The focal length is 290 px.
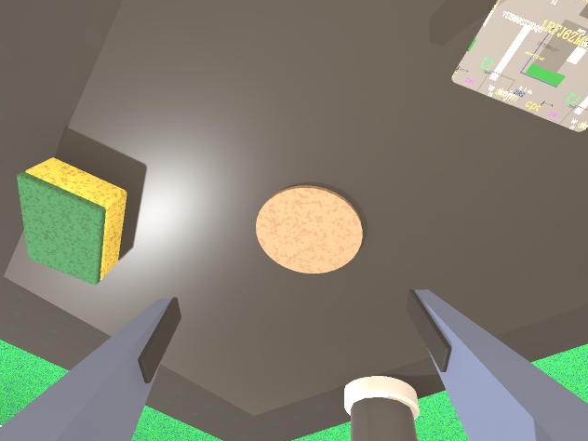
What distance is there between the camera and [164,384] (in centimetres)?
45.8

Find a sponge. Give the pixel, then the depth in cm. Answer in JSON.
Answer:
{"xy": [71, 220], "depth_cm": 23.1}

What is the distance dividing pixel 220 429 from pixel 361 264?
1.553 feet

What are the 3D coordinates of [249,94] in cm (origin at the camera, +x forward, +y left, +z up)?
(18.9, 2.8, 8.2)

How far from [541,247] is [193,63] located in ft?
0.916

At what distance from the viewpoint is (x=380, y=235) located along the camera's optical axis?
0.776 ft

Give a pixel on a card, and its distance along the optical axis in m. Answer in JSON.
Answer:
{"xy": [535, 58], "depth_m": 0.156}

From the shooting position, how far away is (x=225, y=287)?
301mm

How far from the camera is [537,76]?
16.0cm

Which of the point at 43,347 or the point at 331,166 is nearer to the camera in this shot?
the point at 331,166

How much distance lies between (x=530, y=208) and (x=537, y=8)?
0.123 meters

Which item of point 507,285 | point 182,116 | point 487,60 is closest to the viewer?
point 487,60

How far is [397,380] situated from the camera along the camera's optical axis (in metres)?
0.352

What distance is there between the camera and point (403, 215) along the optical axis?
0.223 meters

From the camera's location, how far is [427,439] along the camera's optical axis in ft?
5.797

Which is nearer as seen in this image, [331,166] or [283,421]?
[331,166]

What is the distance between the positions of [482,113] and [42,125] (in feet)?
1.023

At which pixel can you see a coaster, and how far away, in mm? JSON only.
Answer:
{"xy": [309, 229], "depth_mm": 238}

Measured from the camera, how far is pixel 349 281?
0.271 metres

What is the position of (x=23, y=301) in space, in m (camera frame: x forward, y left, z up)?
(0.379, 0.349, -0.105)
